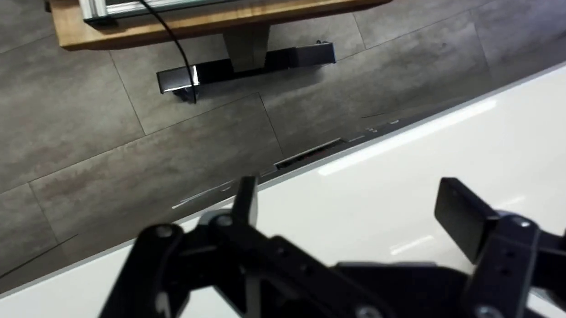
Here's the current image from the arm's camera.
* **nearer the camera, the spot at pixel (470, 146) or the spot at pixel (227, 13):** the spot at pixel (470, 146)
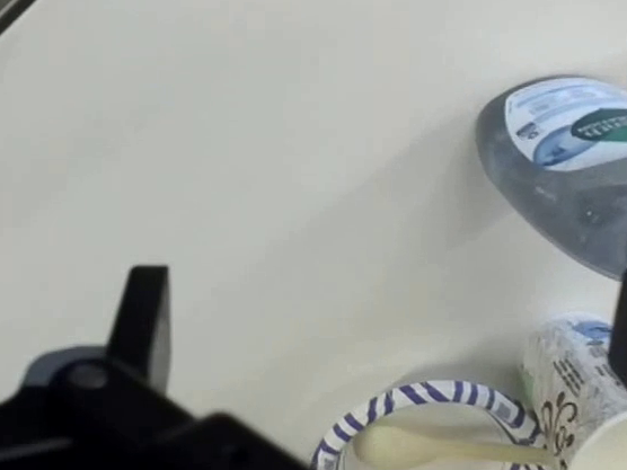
* **nearer the camera, the spot at pixel (226, 440) or the spot at pixel (467, 135):** the spot at pixel (226, 440)
